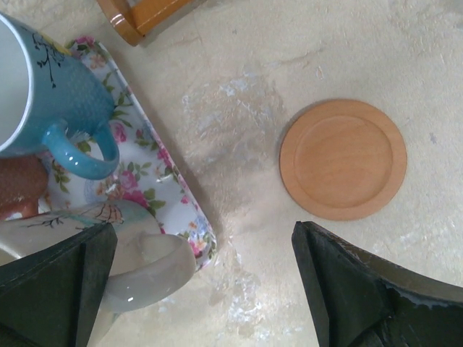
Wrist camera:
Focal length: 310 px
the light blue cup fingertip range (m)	0.182
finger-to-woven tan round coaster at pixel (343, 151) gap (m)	0.134
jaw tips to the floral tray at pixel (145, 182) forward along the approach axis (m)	0.092
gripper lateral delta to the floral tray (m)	left by 0.056
